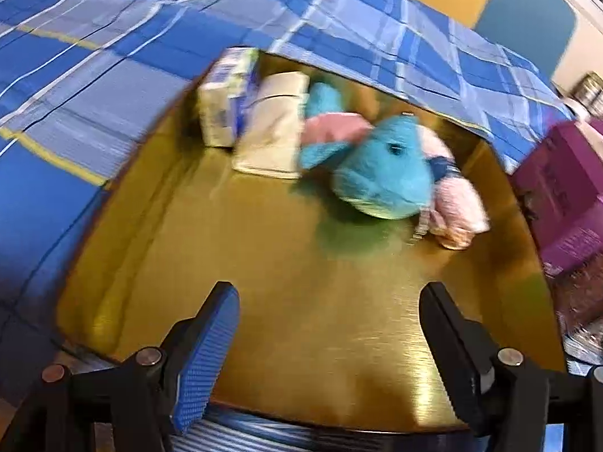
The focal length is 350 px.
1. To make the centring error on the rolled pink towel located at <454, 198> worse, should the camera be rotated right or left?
Left
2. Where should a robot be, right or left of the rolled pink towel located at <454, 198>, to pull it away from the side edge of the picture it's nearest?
Left
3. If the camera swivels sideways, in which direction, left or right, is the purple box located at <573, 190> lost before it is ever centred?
Left
